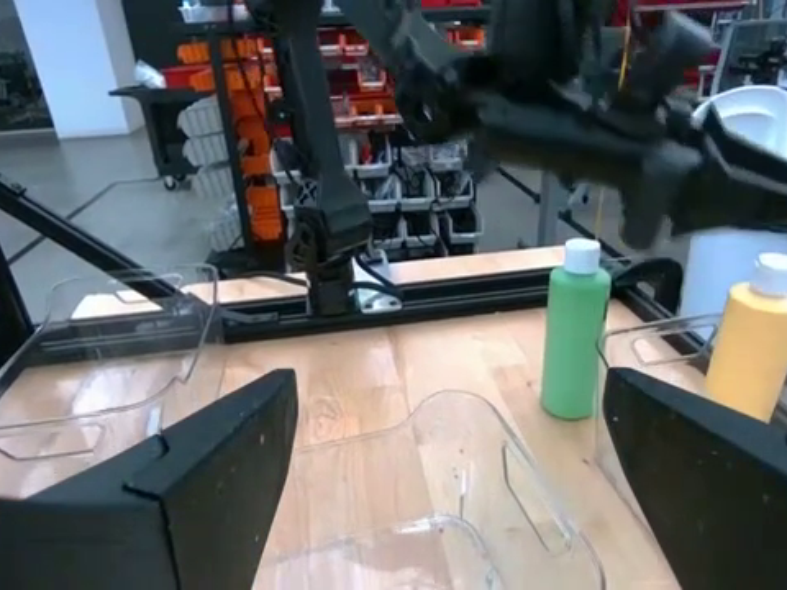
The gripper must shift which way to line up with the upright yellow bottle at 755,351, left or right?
Pretty sure it's right.
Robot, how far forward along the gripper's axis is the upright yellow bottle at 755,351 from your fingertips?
Around 25.0 cm to go.
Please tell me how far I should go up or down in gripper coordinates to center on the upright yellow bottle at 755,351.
Move 11.6 cm down.
